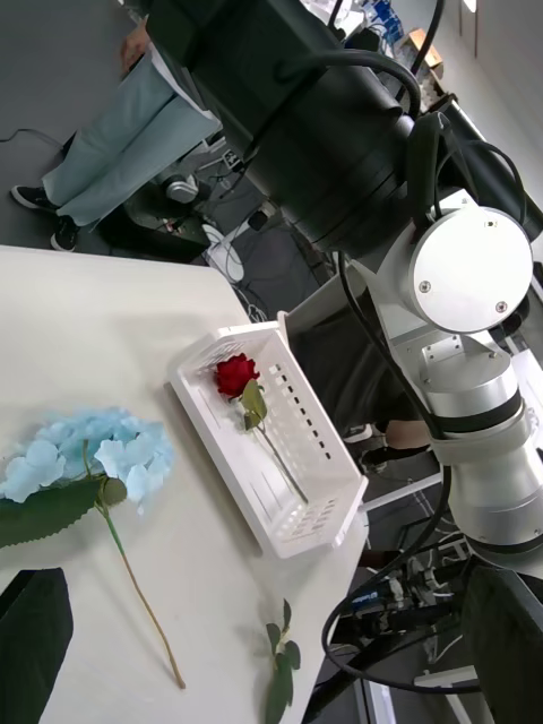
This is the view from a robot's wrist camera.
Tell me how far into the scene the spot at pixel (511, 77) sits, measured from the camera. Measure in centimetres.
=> 416.3 centimetres
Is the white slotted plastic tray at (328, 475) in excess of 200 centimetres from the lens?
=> no
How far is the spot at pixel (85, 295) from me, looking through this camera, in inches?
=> 25.3 inches
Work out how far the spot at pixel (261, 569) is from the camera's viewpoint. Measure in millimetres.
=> 660 millimetres
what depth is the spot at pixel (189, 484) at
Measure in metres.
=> 0.625 metres
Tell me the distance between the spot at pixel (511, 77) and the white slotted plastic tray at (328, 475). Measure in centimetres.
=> 491.2 centimetres
